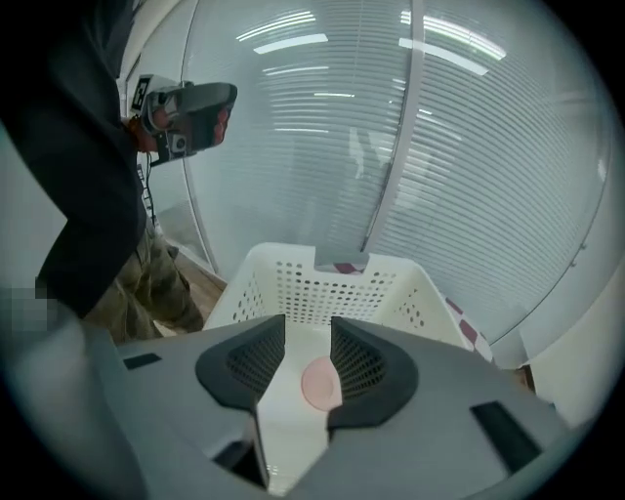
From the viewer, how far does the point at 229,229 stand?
2.773 feet

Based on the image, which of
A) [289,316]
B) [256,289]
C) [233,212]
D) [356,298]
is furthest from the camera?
[233,212]

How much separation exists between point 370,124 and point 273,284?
1.671 feet

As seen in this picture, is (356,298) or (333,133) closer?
(356,298)

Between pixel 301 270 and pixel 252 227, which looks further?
pixel 252 227

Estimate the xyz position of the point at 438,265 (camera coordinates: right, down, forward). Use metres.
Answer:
(0.516, 0.068, 0.489)

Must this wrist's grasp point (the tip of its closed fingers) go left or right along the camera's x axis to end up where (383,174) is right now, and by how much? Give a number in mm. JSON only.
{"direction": "right", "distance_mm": 236}

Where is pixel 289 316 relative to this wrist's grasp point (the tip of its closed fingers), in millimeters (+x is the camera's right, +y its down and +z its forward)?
(-42, 98, 200)

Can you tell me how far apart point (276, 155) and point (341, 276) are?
1.739ft

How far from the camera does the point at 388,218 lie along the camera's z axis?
19.03 inches

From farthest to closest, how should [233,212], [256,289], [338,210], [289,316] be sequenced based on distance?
[233,212], [338,210], [289,316], [256,289]

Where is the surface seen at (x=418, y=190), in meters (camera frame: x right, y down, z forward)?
(0.342, -0.184, 0.395)

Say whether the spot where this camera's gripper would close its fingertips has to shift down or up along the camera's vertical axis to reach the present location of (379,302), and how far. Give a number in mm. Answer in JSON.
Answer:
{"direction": "down", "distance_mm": 51}

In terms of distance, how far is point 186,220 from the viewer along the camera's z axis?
0.98 m

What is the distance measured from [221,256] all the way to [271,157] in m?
0.89

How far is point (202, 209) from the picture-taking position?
0.85m

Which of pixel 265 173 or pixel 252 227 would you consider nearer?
pixel 265 173

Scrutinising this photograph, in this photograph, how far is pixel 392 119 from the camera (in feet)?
1.04

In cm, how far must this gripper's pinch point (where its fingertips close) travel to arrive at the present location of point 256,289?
13.8

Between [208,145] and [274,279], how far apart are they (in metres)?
0.26

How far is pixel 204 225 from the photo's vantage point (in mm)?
932

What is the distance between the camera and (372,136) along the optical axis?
36.7 centimetres

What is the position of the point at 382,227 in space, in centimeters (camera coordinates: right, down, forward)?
(25.7, -7.8, 50.5)

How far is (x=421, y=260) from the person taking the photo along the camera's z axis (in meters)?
0.51

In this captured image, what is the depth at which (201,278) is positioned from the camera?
52.04 inches

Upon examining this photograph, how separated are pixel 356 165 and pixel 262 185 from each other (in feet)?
1.33

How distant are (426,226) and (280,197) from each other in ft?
1.90
